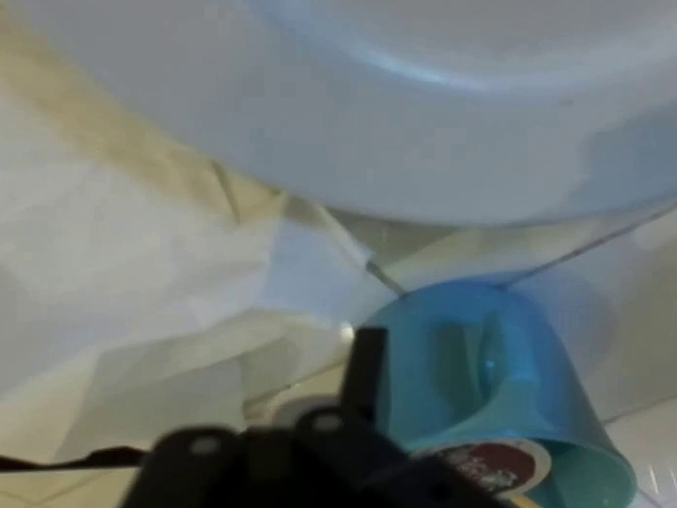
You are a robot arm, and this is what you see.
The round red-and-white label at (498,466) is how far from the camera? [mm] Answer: Close to 213 millimeters.
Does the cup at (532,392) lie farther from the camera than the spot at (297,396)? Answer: no
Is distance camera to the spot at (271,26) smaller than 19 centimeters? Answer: yes
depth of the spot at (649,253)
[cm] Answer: Around 21 centimeters.
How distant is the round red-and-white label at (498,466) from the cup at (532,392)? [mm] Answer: It comes to 53 millimeters.
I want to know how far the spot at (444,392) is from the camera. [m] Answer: Depth: 0.18 meters.
